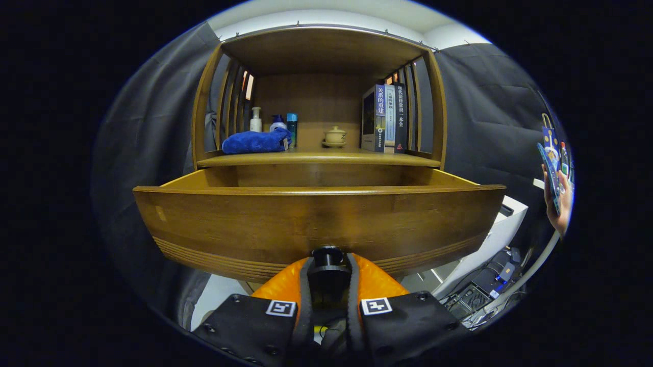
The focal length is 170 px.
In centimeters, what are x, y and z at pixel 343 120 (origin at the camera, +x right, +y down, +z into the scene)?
(4.8, -32.9, 62.9)

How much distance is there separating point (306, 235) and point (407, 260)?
12.6 cm

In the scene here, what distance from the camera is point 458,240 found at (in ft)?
0.563

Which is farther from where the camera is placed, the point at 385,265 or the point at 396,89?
the point at 396,89

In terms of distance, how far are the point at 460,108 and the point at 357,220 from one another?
1544 millimetres

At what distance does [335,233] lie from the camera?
149 mm

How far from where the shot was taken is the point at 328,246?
0.147 meters

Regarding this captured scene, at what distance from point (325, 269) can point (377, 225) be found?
0.068m

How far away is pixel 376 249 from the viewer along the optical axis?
15.9 cm

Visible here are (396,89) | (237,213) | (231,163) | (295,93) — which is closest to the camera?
(237,213)

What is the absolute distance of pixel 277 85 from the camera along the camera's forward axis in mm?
557

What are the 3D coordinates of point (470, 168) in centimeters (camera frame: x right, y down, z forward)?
(107.6, -19.2, 94.7)

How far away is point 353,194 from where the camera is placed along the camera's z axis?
0.140 m

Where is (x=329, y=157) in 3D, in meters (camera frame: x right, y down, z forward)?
(-0.004, -0.069, 0.305)

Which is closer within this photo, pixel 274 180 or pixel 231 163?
pixel 231 163

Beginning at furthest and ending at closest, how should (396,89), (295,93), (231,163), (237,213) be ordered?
(295,93), (396,89), (231,163), (237,213)

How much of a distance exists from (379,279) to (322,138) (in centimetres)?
63.4

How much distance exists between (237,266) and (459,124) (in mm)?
1605

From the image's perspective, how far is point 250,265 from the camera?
0.510ft

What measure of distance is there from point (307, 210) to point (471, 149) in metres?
1.401

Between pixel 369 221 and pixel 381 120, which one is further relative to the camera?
pixel 381 120

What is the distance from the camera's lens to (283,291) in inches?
3.49

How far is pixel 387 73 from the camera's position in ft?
1.624
